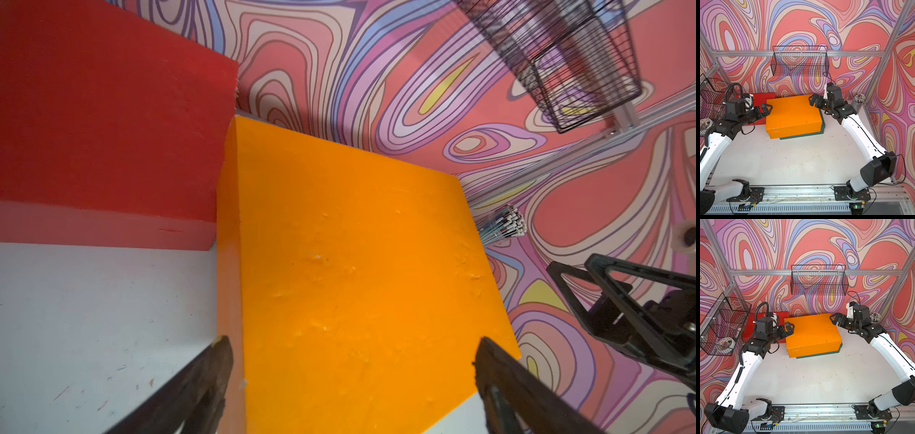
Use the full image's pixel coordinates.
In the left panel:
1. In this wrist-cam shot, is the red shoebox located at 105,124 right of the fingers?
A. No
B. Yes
A
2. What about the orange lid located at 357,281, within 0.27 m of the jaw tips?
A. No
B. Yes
B
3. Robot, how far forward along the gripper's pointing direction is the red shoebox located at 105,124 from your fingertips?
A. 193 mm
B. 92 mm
A
